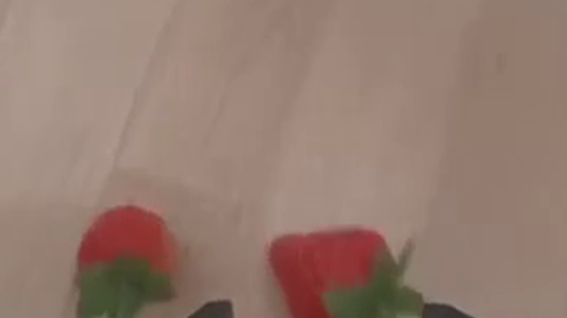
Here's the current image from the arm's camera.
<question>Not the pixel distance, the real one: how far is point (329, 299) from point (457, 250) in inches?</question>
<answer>~2.2 inches</answer>
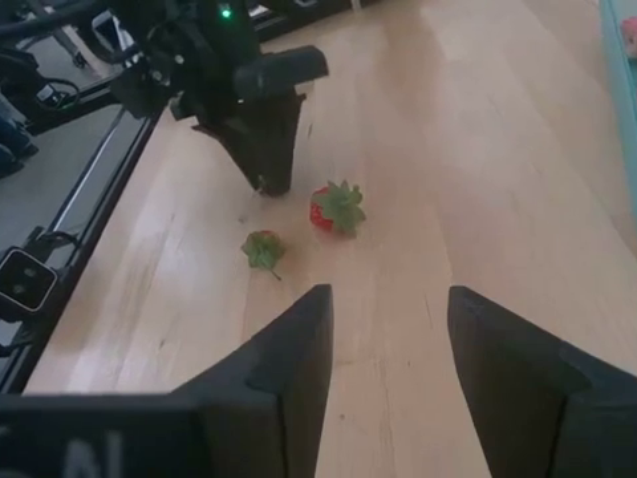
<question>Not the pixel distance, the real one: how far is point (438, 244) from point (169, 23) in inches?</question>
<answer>~8.8 inches</answer>
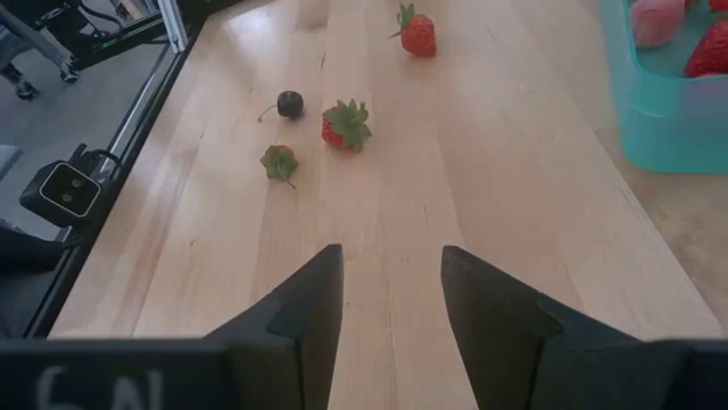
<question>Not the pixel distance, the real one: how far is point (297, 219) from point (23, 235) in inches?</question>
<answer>~10.9 inches</answer>
